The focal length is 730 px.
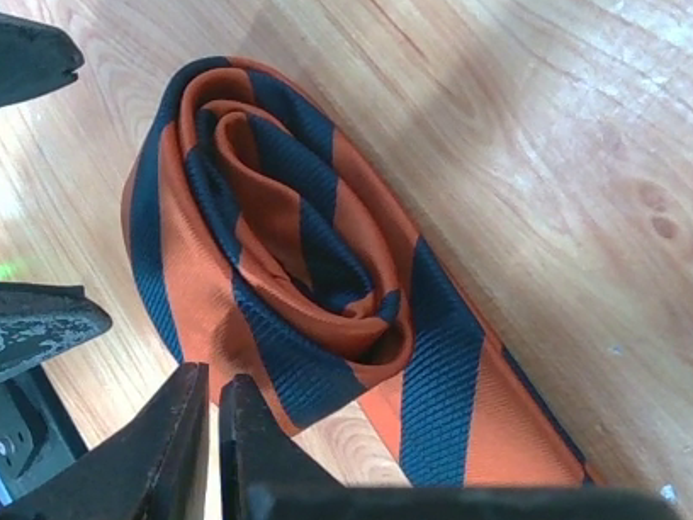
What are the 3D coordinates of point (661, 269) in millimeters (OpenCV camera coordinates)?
(52, 2, 131)

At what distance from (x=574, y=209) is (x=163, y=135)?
79mm

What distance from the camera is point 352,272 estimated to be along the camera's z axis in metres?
0.149

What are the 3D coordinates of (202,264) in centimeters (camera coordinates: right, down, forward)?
(-2.8, 0.1, 13.7)

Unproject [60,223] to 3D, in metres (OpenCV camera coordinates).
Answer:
(-0.114, -0.015, 0.278)

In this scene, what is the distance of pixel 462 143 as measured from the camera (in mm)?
149

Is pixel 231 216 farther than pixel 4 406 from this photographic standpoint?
No

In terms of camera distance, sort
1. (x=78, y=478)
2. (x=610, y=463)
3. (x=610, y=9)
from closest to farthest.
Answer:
1. (x=78, y=478)
2. (x=610, y=9)
3. (x=610, y=463)

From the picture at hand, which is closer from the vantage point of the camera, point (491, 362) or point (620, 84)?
point (620, 84)

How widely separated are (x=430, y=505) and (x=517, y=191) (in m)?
0.116

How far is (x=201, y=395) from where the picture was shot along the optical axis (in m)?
0.131

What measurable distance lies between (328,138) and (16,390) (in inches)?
10.65

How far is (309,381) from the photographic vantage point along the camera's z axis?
5.55 inches

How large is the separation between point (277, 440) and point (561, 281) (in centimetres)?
6.8

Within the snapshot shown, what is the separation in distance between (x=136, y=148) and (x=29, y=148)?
7.8 centimetres

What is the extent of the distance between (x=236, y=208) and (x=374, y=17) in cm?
4.9

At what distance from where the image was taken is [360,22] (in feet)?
0.514

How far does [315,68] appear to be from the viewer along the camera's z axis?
16.9 cm

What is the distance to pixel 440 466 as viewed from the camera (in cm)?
16.3

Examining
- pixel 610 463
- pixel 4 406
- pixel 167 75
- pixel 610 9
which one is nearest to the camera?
pixel 610 9

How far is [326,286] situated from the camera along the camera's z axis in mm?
150

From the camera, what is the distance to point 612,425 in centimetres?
14.5

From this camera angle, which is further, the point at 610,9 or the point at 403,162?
the point at 403,162
